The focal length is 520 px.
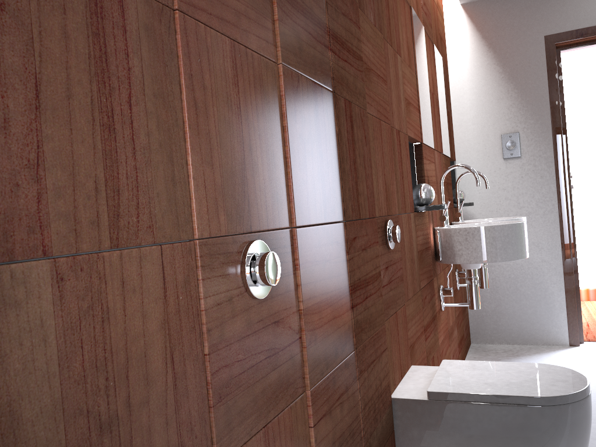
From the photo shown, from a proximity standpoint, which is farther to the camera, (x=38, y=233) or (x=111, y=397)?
(x=111, y=397)

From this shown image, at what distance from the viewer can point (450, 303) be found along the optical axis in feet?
3.85

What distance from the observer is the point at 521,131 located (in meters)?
1.10

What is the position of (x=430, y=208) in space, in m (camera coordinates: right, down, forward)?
(0.30, -0.03, 1.18)

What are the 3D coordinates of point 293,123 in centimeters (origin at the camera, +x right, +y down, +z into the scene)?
(-1, -20, 102)

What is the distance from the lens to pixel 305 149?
3.52ft

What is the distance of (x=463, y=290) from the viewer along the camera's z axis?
45.7 inches

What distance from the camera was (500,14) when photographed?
111cm

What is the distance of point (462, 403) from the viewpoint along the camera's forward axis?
1174 millimetres

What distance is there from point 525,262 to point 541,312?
0.11 m

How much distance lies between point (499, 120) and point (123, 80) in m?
0.82

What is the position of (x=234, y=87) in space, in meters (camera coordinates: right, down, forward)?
(-0.10, -0.22, 0.84)

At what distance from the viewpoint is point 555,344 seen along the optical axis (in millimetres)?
1090

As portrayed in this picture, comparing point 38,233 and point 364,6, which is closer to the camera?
point 38,233

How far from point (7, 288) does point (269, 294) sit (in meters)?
0.49

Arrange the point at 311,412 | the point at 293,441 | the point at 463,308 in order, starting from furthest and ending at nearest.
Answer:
the point at 463,308
the point at 311,412
the point at 293,441

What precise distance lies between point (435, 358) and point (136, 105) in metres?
0.89

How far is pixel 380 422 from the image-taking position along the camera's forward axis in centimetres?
125

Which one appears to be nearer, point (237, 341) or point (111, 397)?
point (111, 397)

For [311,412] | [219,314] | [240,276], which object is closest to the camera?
[219,314]

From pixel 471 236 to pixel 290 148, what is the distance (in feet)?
1.52

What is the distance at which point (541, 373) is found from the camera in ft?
3.62

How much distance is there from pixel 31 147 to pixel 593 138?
1.02 m
